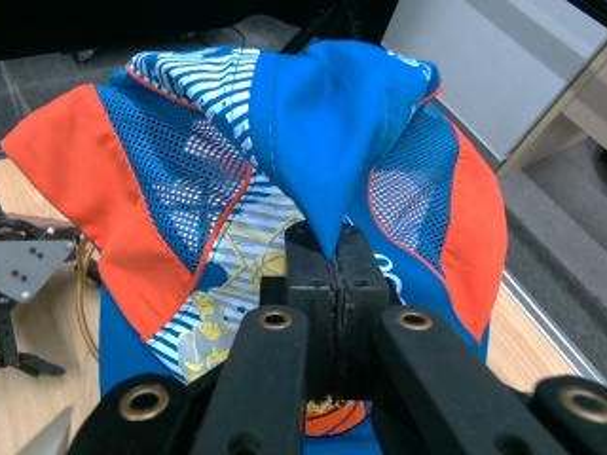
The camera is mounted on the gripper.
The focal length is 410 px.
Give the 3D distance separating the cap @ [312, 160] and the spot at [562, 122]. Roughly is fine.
roughly 164 cm
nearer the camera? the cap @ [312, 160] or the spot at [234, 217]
the cap @ [312, 160]
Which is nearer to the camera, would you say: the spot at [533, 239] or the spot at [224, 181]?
the spot at [224, 181]
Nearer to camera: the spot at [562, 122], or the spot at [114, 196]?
the spot at [114, 196]
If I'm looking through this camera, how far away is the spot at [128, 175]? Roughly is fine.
roughly 14 cm
